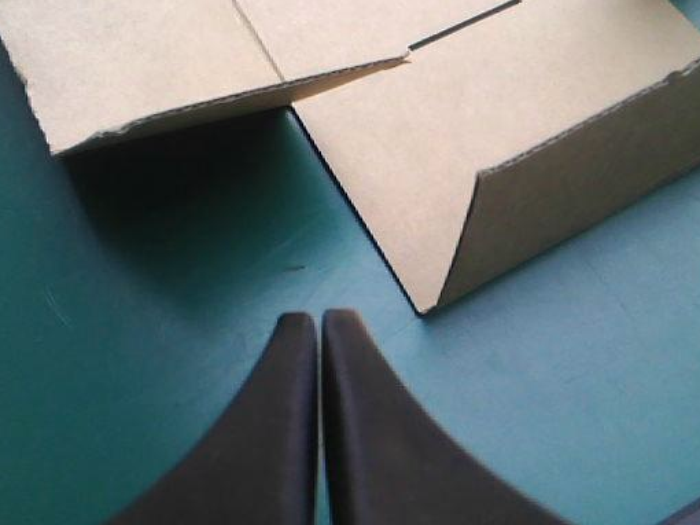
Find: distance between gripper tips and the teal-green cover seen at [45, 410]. 15.1 cm.
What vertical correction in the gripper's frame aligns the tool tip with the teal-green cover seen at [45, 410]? Down: 8.1 cm.
